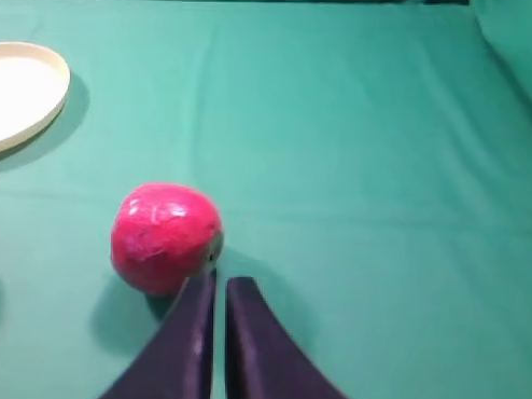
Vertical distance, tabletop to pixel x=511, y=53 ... 2.1 centimeters
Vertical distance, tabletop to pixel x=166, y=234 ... 7.2 centimeters
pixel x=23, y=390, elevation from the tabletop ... 0.0 centimeters
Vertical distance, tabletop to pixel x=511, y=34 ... 3.3 centimeters
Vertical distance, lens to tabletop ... 34.3 centimeters
